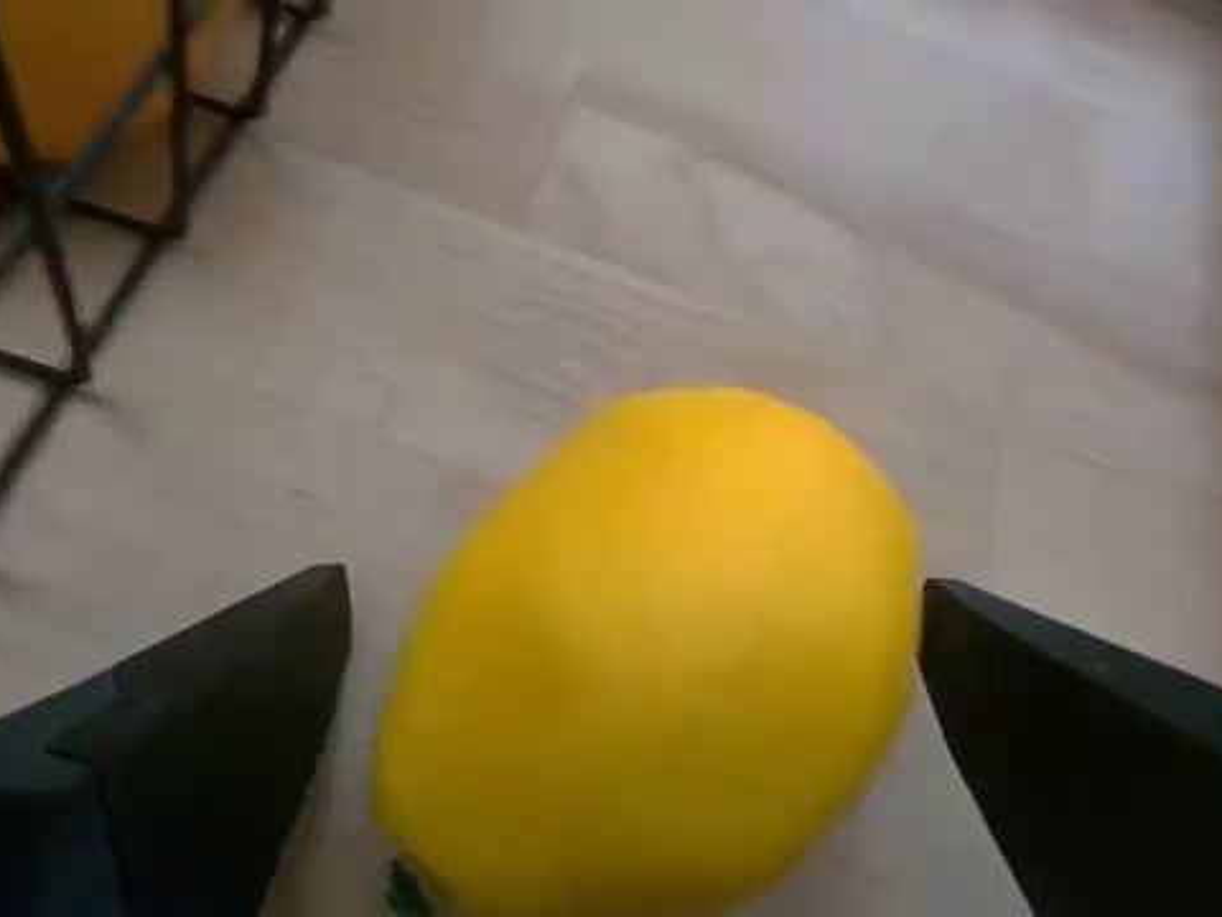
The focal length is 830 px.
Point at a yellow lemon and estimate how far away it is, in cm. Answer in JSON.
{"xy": [650, 640], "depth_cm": 7.0}
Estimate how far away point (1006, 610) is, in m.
0.094
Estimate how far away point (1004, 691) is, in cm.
8.8
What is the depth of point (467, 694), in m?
0.075
